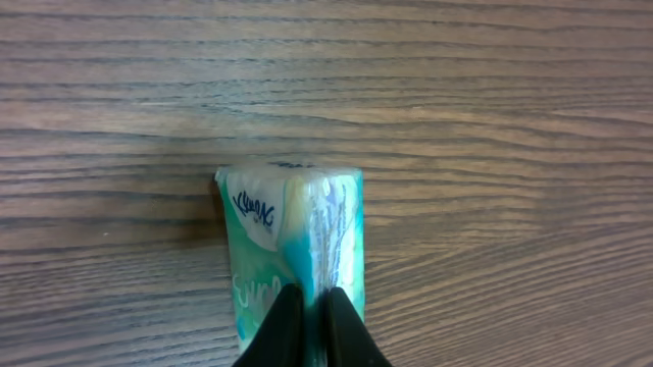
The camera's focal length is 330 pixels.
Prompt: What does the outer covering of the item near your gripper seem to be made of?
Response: It seems to be made of thin, shiny plastic film.

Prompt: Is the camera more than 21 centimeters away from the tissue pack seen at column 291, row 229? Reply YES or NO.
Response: NO

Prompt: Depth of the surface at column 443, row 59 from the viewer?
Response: Somewhere near 16.6 centimeters.

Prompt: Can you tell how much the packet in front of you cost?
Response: No, the photo can't show that.

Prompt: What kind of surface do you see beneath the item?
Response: It is lying on a brown surface with a wood grain.

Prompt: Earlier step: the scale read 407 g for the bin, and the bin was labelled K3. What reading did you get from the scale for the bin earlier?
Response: The scale read 407 g for the bin.

